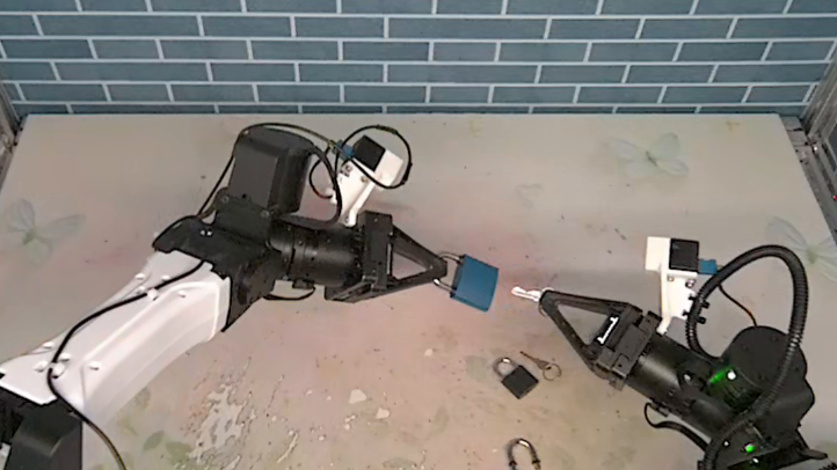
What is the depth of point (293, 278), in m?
0.75
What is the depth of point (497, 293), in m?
0.81
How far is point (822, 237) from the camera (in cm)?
112.0
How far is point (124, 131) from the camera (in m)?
1.24
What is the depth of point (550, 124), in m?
1.25
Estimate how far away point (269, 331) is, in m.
1.02
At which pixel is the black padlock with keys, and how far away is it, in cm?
(519, 379), 97.8 cm
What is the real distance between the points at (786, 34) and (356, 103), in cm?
59.9
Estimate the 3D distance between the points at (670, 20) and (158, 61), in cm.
69.9
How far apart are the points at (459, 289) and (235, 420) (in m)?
0.32
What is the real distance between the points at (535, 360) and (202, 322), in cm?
50.2
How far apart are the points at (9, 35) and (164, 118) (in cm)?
23.3
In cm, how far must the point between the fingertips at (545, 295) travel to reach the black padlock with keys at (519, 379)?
21.3
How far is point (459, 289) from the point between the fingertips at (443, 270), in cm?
2.4
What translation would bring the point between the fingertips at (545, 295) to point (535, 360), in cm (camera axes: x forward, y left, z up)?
19.7, -2.6, -9.8
